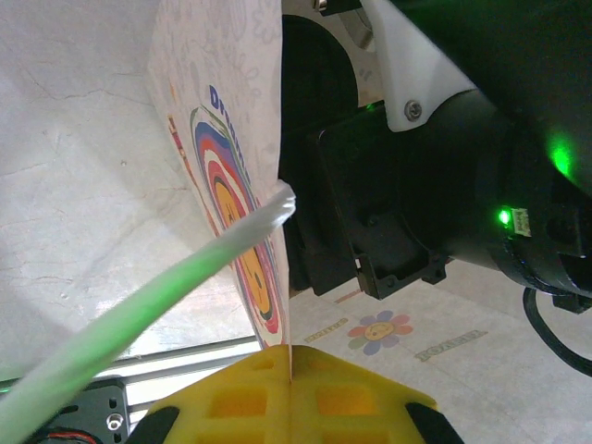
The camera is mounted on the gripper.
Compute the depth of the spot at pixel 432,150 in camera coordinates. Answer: around 10.8 cm
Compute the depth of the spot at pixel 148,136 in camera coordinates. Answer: around 30.4 cm
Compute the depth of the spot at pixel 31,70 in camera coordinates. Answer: around 27.2 cm
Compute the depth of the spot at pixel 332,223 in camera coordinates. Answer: around 12.2 cm
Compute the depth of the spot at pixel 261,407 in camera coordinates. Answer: around 6.9 cm
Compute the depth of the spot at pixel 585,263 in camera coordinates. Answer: around 7.7 cm
